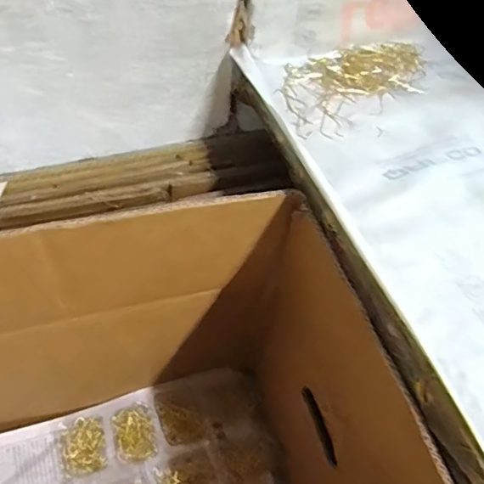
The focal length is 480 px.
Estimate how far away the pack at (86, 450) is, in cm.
66.3
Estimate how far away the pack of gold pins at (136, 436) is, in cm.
67.4
